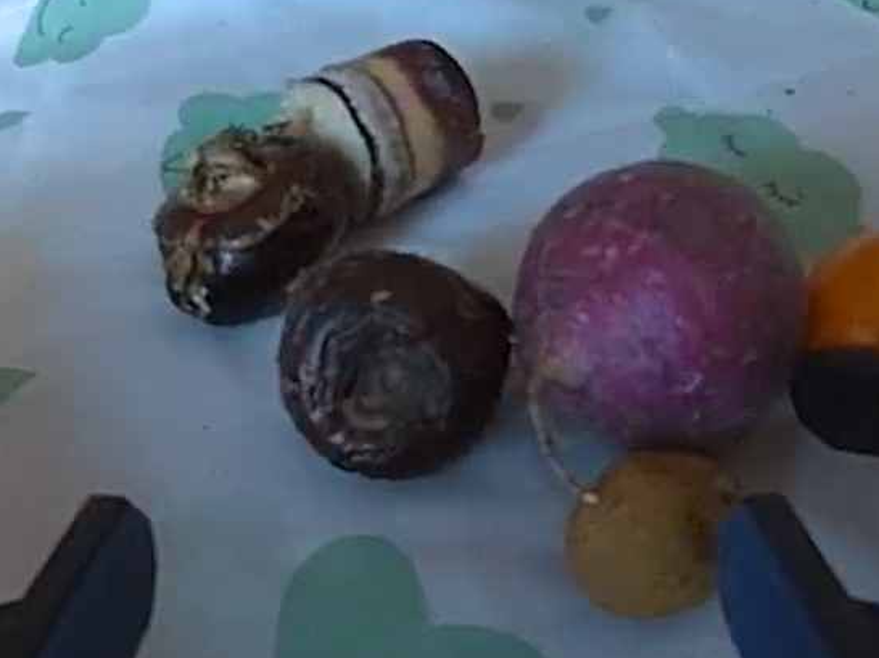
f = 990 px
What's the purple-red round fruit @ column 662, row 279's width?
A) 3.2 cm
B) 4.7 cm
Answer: B) 4.7 cm
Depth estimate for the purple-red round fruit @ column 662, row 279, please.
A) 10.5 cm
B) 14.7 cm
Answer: B) 14.7 cm
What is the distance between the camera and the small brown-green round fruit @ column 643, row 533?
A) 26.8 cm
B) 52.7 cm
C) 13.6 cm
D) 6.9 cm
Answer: C) 13.6 cm
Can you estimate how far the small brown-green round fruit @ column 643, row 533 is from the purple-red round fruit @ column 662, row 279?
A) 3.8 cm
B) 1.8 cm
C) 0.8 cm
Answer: A) 3.8 cm
